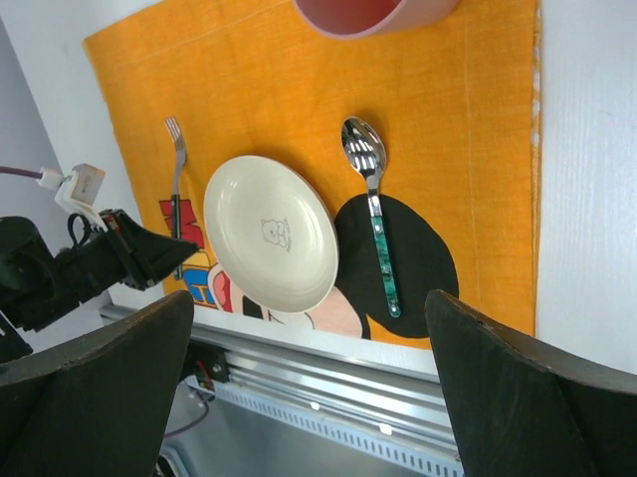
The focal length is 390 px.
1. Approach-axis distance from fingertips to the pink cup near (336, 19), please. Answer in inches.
Still 7.0 in.
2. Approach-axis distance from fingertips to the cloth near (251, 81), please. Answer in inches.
Still 12.6 in.
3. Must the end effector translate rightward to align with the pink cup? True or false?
true
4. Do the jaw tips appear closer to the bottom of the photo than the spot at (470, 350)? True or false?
False.
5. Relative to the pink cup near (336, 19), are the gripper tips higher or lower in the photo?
In the photo, the gripper tips appear lower than the pink cup near (336, 19).
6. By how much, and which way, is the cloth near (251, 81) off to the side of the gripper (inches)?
Roughly 2.6 in left.
